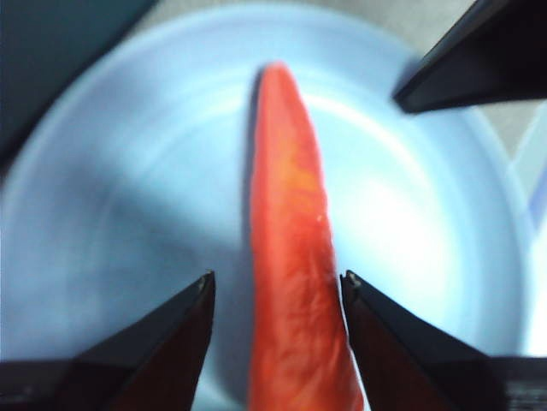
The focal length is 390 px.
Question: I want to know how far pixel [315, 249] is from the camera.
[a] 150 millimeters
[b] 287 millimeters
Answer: [a]

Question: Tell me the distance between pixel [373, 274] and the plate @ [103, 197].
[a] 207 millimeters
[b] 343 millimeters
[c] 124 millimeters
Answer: [c]

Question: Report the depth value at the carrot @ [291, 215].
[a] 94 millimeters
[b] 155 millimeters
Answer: [b]

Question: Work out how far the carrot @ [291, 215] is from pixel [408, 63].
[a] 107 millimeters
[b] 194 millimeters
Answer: [a]

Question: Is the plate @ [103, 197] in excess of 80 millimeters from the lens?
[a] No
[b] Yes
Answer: [b]

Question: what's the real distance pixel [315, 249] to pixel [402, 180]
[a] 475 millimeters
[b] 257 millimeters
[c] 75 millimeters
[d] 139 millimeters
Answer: [c]

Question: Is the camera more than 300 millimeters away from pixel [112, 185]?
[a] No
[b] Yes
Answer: [a]

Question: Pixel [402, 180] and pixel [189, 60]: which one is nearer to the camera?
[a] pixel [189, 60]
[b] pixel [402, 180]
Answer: [a]

